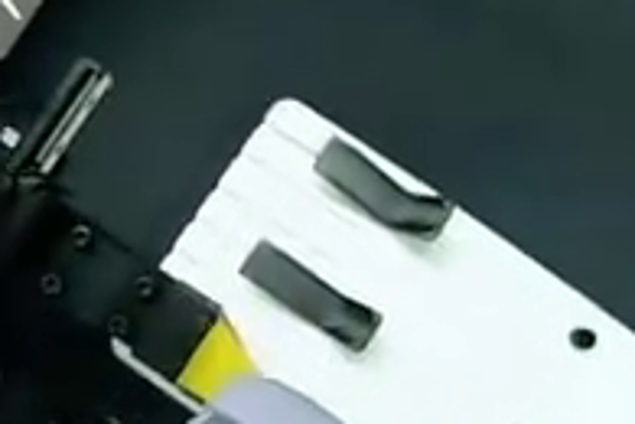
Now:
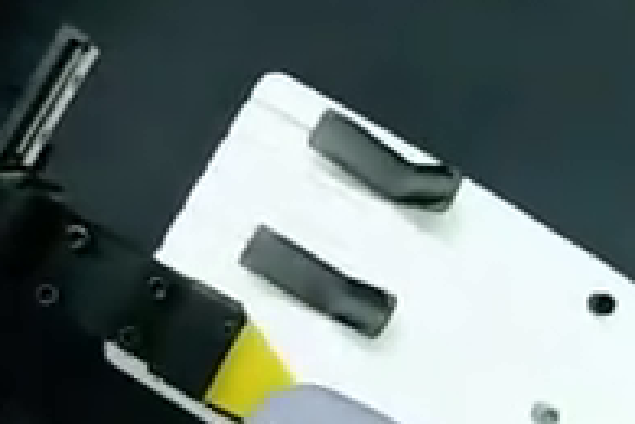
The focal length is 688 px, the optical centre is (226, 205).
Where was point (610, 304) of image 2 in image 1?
[591, 340]
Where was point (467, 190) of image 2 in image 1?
[458, 221]
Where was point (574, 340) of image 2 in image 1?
[553, 371]
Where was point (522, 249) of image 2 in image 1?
[509, 280]
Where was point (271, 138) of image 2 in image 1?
[279, 160]
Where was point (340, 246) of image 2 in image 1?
[335, 264]
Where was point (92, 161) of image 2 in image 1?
[102, 171]
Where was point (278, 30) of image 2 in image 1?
[296, 59]
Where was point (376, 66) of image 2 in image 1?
[384, 99]
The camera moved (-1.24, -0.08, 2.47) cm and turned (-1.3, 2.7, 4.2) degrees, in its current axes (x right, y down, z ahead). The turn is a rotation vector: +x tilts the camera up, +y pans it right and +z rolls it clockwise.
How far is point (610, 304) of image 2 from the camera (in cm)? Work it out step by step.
Match in image 1: (591, 340)
Lens distortion: too large to triangulate
Depth: about 29.5 cm
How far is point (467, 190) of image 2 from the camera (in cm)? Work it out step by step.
Match in image 1: (458, 221)
Lens distortion: too large to triangulate
Depth: about 31.5 cm
